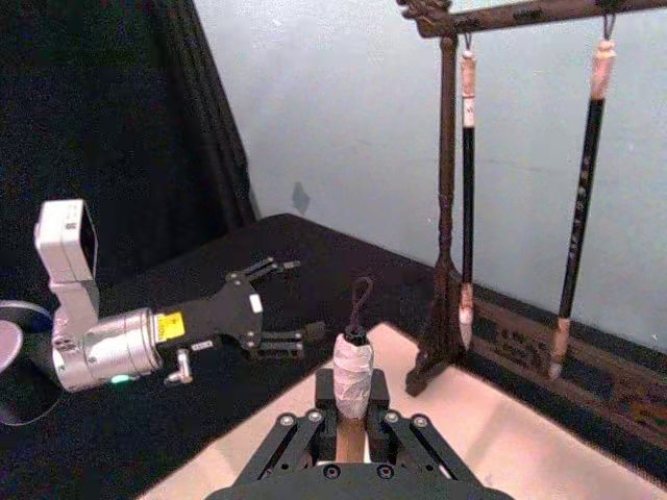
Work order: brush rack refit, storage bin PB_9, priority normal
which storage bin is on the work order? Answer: The storage bin is PB_9.
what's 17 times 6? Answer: 17 times 6 is 102.
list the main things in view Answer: robot arm, gripper, calligraphy brushes, wooden rack, black curtain
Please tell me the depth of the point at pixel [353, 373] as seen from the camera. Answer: 0.136 meters
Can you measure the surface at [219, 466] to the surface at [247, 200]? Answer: 0.704 meters
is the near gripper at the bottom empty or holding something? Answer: It's holding an object with a whitish wrapped end and a dark loop on top.
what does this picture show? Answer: A gripper in the foreground holds a wrapped-end object near a dark wooden rack with two hanging brushes, with another robot arm on the left.
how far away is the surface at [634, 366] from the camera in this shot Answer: 0.285 meters
